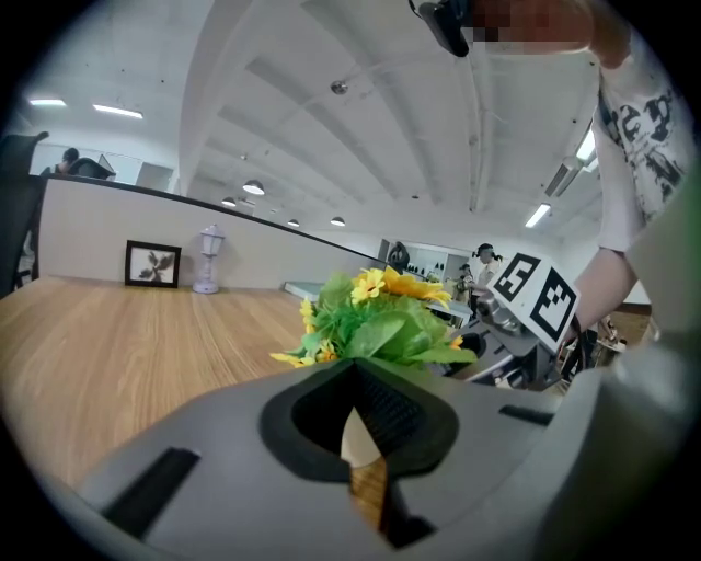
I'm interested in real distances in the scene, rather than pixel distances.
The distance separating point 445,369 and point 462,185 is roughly 4.92 m.
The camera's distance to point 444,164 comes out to 2.99 m.
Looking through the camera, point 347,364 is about 0.10 m away.
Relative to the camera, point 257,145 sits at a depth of 3.03 m.
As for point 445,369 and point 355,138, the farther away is point 355,138.
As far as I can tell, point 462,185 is 3.42 m from the camera.
